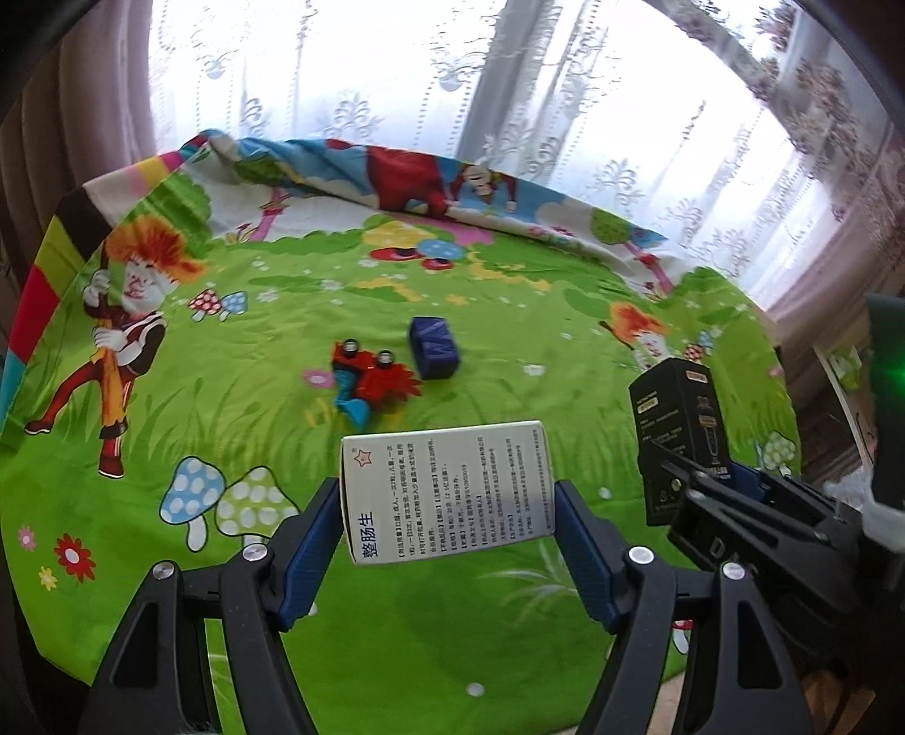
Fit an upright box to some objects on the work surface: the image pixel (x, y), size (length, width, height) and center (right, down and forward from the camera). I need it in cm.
1. red toy: [379, 379]; [6.4, 3.4, 3.5]; [-5.4, 1.1, 24.0] cm

